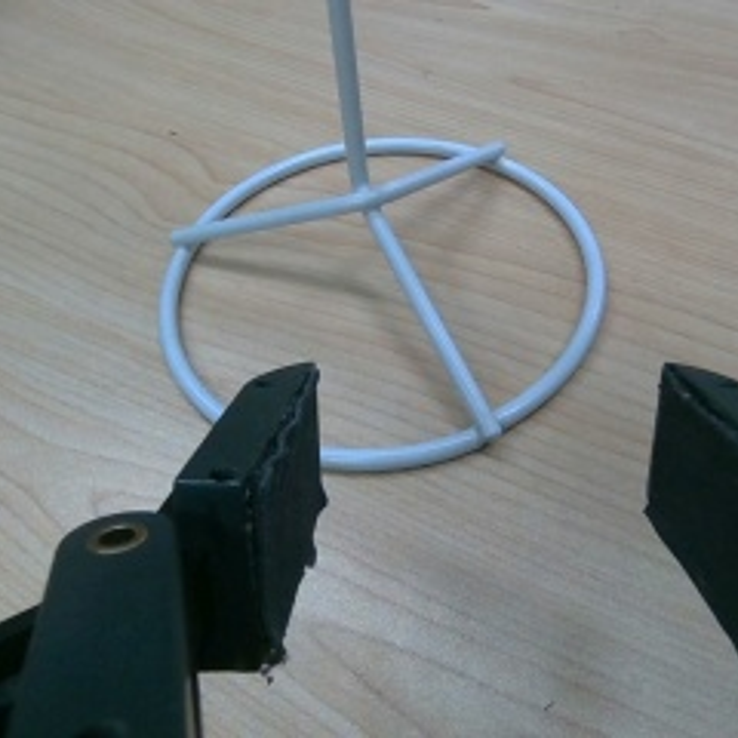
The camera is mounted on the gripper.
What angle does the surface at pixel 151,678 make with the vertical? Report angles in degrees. 57
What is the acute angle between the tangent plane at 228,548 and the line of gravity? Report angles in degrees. 37
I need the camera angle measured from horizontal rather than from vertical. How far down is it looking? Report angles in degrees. 53
